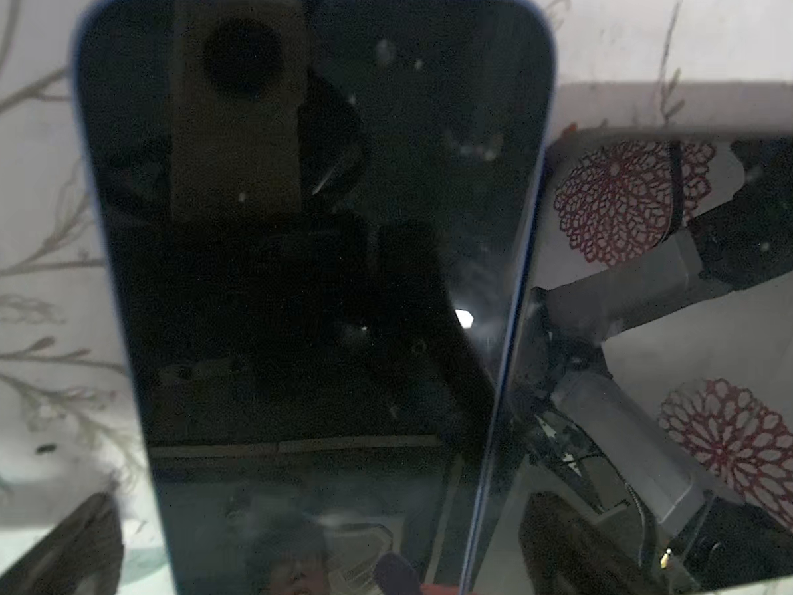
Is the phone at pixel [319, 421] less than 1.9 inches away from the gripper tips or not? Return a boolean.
True
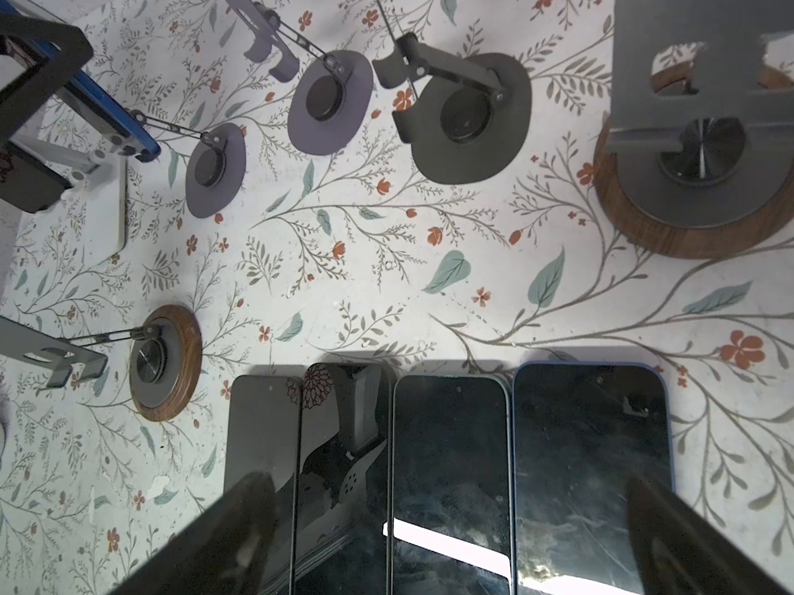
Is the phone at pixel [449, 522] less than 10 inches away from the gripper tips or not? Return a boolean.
True
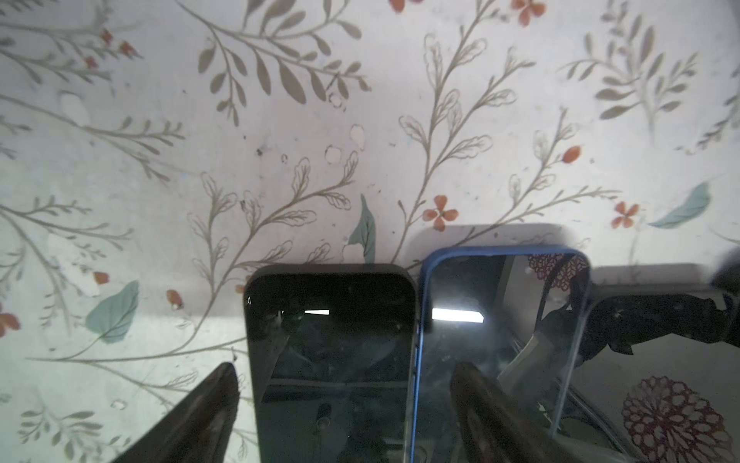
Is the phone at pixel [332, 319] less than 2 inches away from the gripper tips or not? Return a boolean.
True
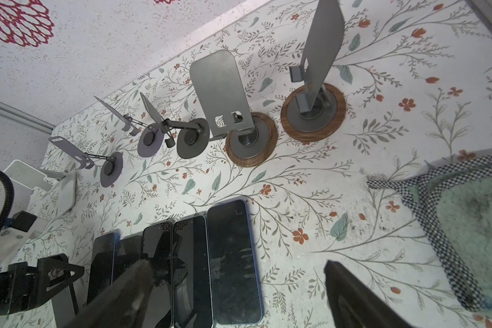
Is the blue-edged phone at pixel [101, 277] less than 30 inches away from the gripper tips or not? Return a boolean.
True
